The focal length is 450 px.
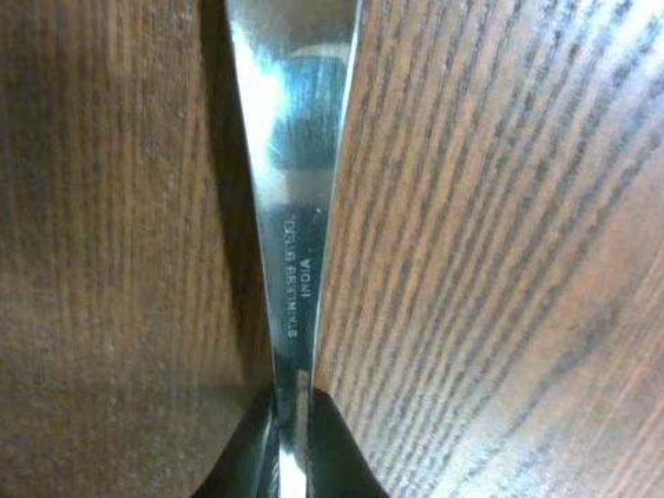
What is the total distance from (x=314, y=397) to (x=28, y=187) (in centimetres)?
6.5

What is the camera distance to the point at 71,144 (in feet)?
0.230

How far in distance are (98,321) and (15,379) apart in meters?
0.025

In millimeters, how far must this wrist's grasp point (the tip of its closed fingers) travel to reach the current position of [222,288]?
31

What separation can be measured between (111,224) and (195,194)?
16 millimetres

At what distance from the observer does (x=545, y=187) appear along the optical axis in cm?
8.1

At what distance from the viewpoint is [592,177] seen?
0.268 ft

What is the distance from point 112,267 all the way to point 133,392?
0.029m

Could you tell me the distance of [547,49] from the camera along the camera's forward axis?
7.2 centimetres

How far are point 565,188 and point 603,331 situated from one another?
0.109ft

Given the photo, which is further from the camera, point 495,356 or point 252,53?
point 495,356

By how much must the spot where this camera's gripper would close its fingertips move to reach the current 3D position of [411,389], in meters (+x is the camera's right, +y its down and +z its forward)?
(0.026, -0.005, 0.003)

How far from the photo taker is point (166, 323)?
0.085m

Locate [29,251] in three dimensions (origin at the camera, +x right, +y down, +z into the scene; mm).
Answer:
(-55, 0, 77)

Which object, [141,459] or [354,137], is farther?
[141,459]

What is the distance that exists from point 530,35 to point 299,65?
0.036 meters

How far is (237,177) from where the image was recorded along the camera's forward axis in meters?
0.075

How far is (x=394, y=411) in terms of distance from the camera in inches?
3.90

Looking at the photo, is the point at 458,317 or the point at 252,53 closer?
the point at 252,53

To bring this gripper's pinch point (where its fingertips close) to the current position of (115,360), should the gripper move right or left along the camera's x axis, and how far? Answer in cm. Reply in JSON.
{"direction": "left", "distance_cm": 3.5}

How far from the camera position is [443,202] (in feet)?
0.265

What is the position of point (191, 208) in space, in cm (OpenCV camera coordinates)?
(-2.5, -0.7, 7.7)

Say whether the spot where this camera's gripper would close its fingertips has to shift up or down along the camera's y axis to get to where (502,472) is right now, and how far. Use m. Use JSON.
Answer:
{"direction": "down", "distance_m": 0.018}

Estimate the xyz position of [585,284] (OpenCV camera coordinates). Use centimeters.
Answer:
(4.8, 0.7, 9.0)

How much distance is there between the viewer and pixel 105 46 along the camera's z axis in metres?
0.065
